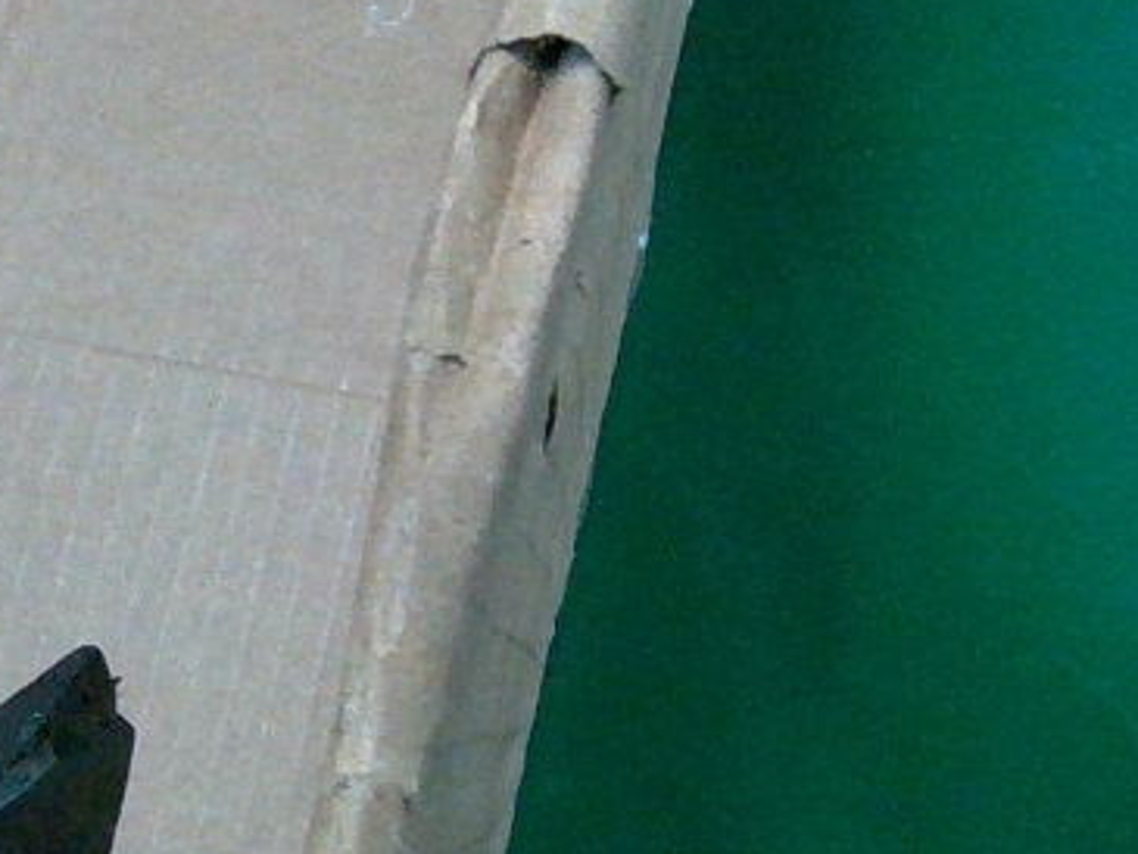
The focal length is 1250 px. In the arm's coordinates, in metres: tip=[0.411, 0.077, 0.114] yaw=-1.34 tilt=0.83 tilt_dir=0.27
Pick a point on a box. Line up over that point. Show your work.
Box: at (88, 76)
Spot straight below the gripper: (609, 756)
Gap right in the image ≈ -0.120 m
Gap up in the image ≈ 0.150 m
Image right, in the arm's axes = (cos(yaw), sin(yaw)) = (cos(-1.34), sin(-1.34)) = (0.229, -0.973)
Image up, in the arm's axes = (-sin(yaw), cos(yaw)) = (0.973, 0.229)
Move = gap right × image right + gap up × image up = -0.120 × (0.229, -0.973) + 0.150 × (0.973, 0.229) = (0.118, 0.151) m
New position = tip + move = (0.411, 0.077) + (0.118, 0.151) = (0.529, 0.228) m
Length of the move = √(0.118² + 0.151²) = 0.192 m
Lined up already (within 0.02 m)? 0.192 ≥ 0.02, so no
